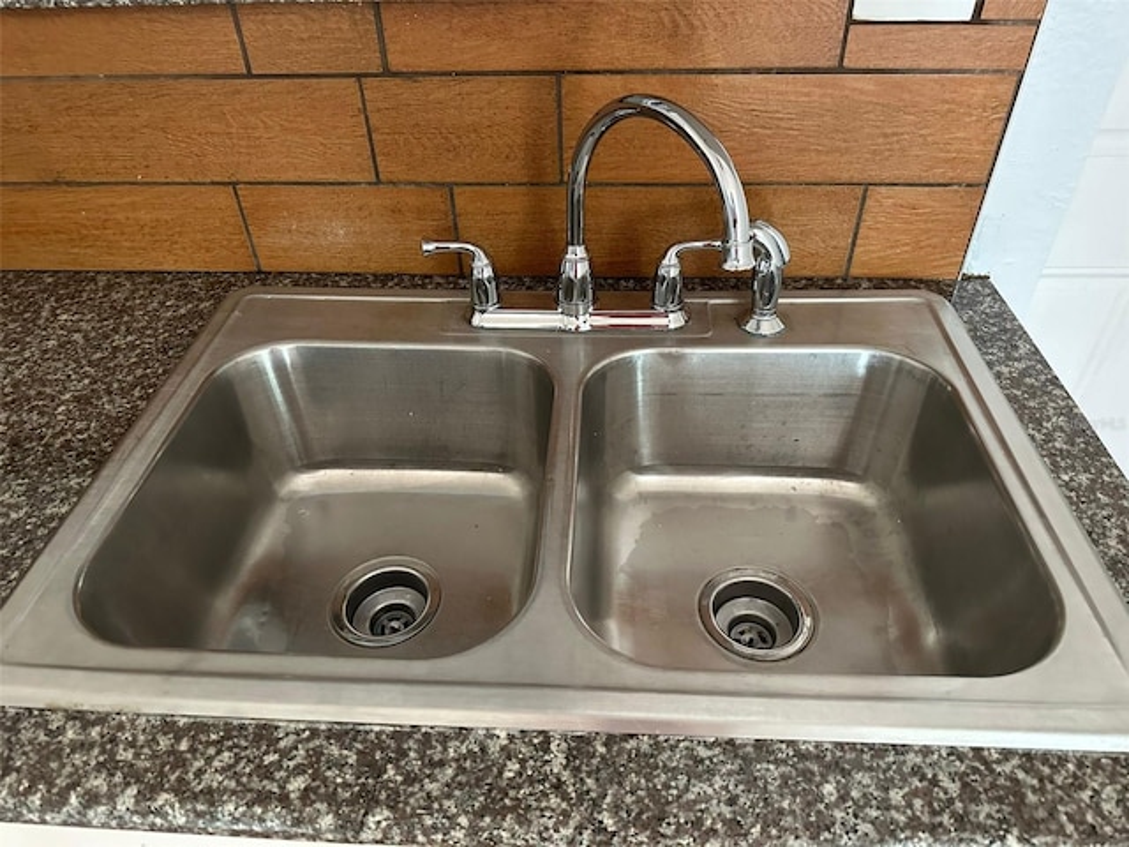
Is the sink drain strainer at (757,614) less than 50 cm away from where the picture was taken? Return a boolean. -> False
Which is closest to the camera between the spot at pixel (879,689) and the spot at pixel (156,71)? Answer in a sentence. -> Of the spot at pixel (879,689) and the spot at pixel (156,71), the lower depth value goes to the spot at pixel (879,689).
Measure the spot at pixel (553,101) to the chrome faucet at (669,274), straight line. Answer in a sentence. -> The chrome faucet at (669,274) lies at a distance from the spot at pixel (553,101) of about 20.3 cm.
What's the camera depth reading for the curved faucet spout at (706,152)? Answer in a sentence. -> The distance from the camera to the curved faucet spout at (706,152) is 98.3 cm.
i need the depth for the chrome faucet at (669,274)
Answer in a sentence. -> Seen from the camera, the chrome faucet at (669,274) lies at a depth of 112.2 cm.
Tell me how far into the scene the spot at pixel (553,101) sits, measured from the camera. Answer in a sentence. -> The spot at pixel (553,101) is at a depth of 111.6 cm.
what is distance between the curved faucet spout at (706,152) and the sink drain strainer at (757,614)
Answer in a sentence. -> The distance of the curved faucet spout at (706,152) from the sink drain strainer at (757,614) is about 42.9 cm.
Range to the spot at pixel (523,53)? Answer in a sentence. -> The spot at pixel (523,53) sits 109.1 cm from the camera.
